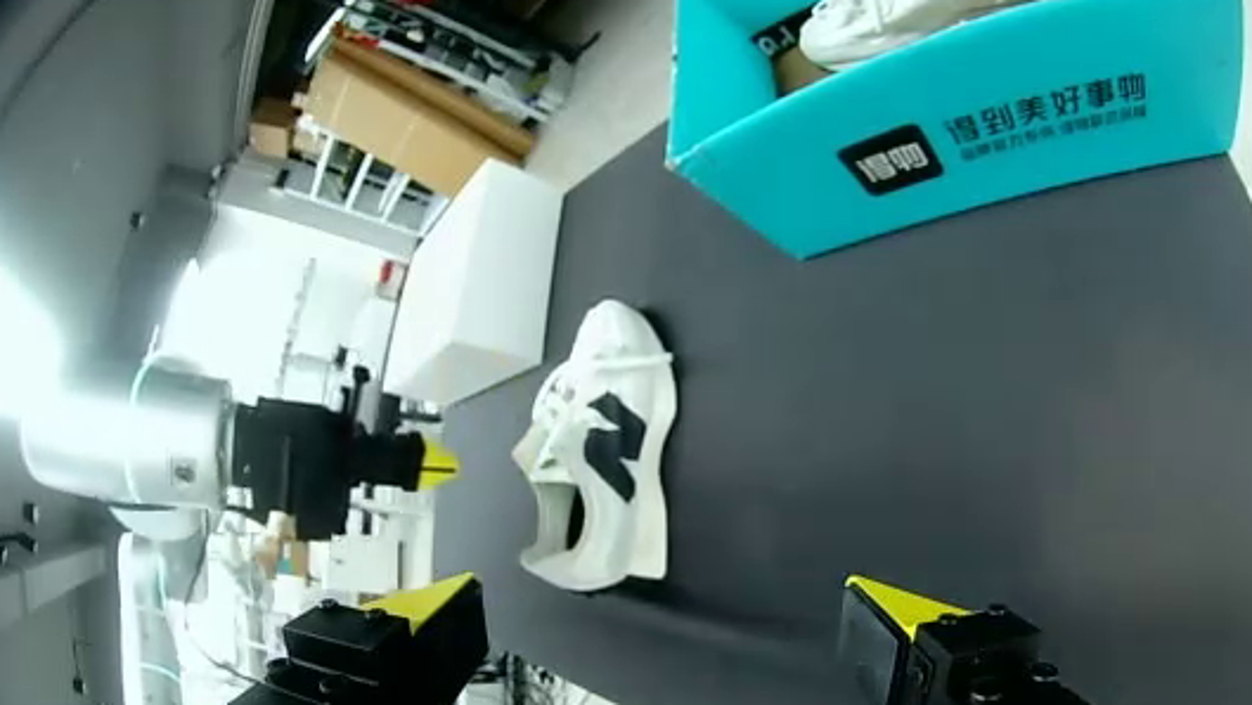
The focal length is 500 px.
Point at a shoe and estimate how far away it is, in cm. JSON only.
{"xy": [585, 455], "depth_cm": 42.6}
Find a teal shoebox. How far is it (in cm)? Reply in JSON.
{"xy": [1044, 117], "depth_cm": 18.9}
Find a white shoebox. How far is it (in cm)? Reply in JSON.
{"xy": [469, 330], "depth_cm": 60.6}
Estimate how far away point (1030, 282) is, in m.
0.26
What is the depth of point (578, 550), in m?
0.41
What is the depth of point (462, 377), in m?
0.74
